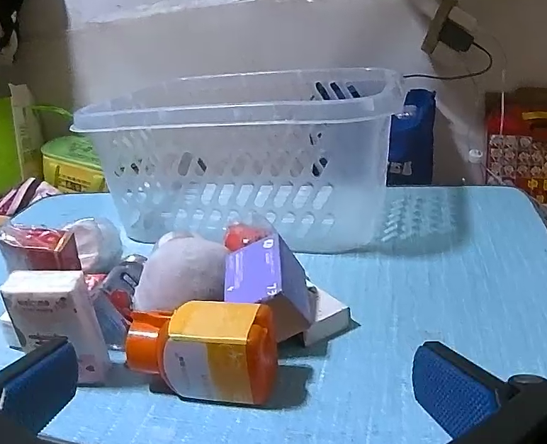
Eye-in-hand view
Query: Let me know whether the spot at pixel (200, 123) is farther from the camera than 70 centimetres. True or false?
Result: False
